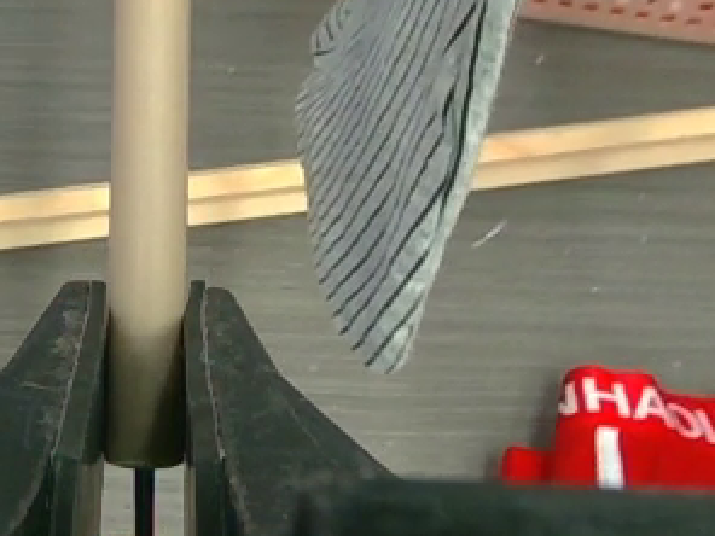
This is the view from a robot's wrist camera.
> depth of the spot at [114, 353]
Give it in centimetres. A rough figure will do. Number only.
13
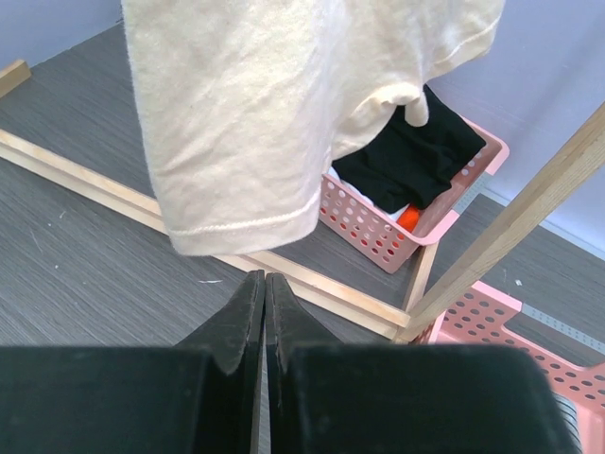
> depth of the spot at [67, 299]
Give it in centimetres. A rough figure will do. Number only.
39
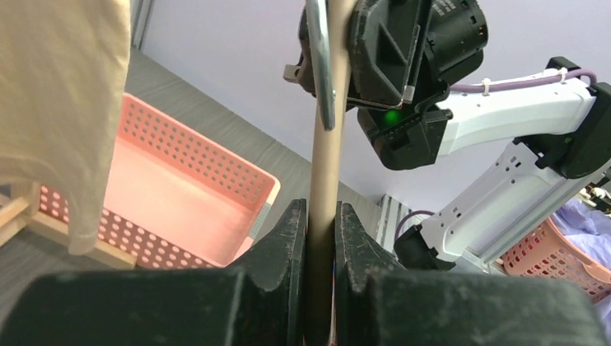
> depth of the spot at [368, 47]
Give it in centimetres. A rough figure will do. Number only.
14
